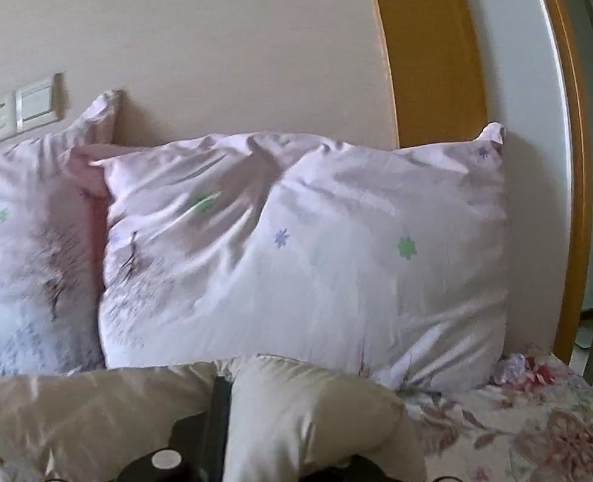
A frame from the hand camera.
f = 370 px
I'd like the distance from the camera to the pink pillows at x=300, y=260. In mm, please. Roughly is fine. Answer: about 378 millimetres
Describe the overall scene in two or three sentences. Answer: The photo shows the head of a bed, with pale pinkish-white pillows decorated with small flowers and tree designs propped upright. Floral-patterned bedding is visible at the lower right, and puffy beige material with black parts fills the bottom foreground. Behind the pillows are a beige surface with a wooden strip and a white switch plate at the left.
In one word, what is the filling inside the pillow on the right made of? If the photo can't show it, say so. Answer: Unknown
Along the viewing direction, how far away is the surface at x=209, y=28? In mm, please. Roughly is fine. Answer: about 464 millimetres
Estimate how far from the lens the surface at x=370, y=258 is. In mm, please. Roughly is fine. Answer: about 367 millimetres
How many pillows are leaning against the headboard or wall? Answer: Two pillows
